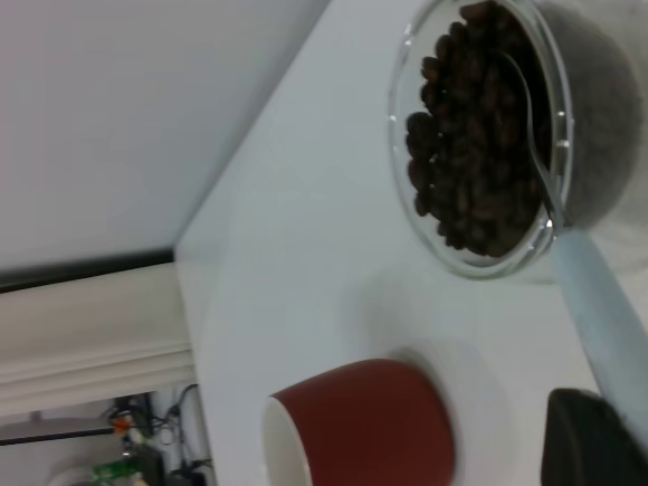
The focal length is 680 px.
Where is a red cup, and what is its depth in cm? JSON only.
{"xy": [359, 442], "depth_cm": 34.6}
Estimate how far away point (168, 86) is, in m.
0.532
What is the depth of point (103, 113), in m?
0.551
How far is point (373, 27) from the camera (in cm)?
39.6
